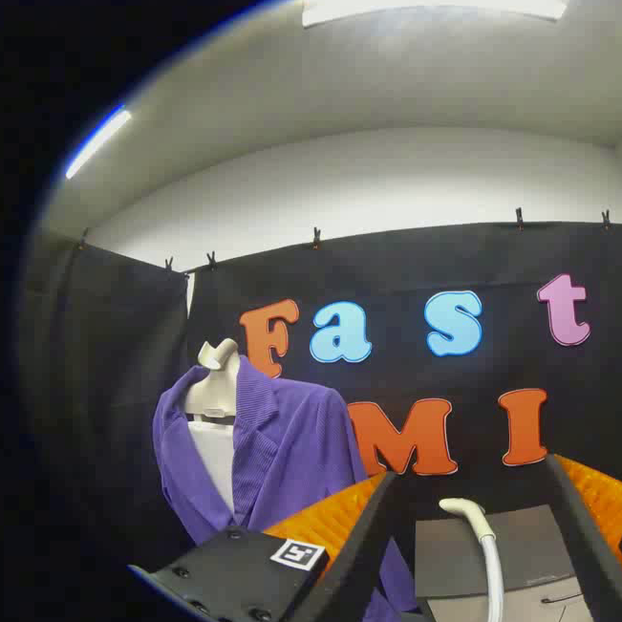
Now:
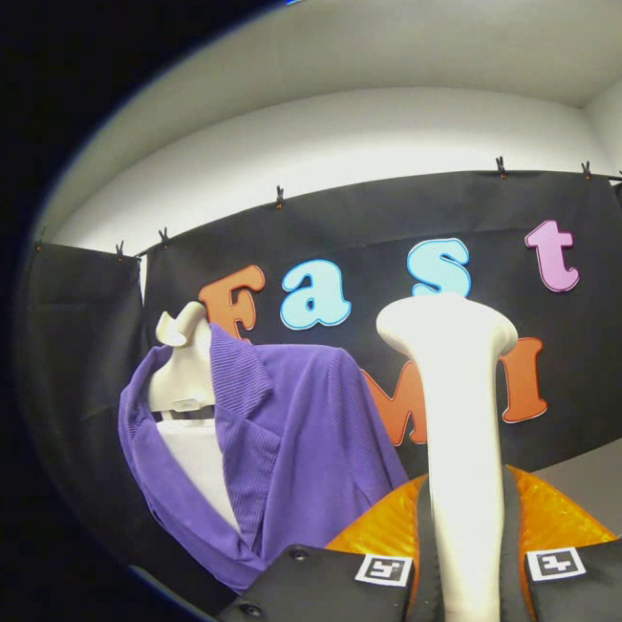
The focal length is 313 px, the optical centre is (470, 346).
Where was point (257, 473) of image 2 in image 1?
[257, 469]
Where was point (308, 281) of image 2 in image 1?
[336, 320]
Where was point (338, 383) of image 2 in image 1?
[325, 414]
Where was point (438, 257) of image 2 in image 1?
[453, 308]
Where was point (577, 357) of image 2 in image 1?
[580, 407]
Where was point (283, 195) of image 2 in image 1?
[319, 236]
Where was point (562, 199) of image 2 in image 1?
[577, 251]
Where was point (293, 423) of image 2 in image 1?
[289, 438]
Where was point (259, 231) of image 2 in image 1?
[296, 269]
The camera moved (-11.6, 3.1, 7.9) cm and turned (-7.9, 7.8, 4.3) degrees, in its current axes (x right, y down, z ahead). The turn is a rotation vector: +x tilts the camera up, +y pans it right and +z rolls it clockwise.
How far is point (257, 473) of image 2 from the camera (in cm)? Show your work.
Match in image 1: (257, 469)
Lens distortion: too large to triangulate
Depth by eye ≈ 24.4 cm
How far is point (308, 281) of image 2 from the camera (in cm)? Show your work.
Match in image 1: (336, 320)
Lens distortion: too large to triangulate
Depth by eye ≈ 88.0 cm
